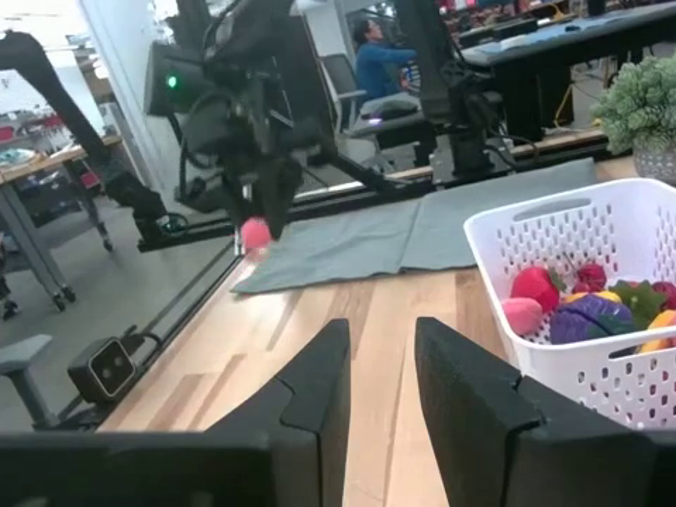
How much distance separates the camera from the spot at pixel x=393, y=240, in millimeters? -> 596 millimeters.
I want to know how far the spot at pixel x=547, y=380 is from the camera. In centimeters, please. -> 22.4 centimeters.
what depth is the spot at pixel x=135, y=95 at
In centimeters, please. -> 359.8 centimeters.
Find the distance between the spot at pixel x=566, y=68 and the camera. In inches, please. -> 39.5 inches.
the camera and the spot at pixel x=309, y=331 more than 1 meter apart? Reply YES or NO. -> NO.
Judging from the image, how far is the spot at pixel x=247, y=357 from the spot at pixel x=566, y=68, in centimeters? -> 95.9 centimeters.
